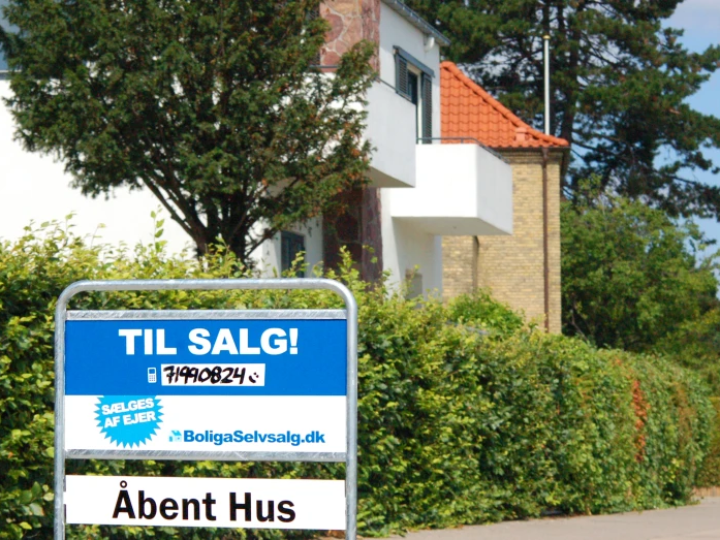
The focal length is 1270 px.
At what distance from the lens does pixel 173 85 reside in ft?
45.9

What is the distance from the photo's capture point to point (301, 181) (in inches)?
568

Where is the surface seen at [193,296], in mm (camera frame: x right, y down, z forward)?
(-1190, 192, 9078)

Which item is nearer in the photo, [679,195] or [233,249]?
[233,249]

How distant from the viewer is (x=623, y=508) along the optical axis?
63.7 ft

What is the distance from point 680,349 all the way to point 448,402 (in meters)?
43.8

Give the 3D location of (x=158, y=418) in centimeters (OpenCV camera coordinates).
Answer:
(-81, 60, 512)

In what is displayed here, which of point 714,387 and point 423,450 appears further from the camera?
point 714,387

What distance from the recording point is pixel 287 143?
14.1 m

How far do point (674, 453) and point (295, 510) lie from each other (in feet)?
64.4

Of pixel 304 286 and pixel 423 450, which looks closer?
pixel 304 286

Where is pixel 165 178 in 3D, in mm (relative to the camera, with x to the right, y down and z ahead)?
(-2236, -1059, 14609)

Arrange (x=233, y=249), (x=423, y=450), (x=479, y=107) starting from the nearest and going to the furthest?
(x=423, y=450)
(x=233, y=249)
(x=479, y=107)

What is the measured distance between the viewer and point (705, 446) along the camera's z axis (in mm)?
27406

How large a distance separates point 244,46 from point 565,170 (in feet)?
122

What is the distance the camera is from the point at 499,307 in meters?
27.9

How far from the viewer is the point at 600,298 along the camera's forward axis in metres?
51.0

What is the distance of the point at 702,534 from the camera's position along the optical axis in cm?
1480

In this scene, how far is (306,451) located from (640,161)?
51184 mm

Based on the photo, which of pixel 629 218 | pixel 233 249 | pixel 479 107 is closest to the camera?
pixel 233 249

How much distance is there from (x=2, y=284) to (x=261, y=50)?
22.5 feet

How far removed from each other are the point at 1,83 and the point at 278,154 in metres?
6.14

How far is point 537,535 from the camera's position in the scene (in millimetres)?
13773
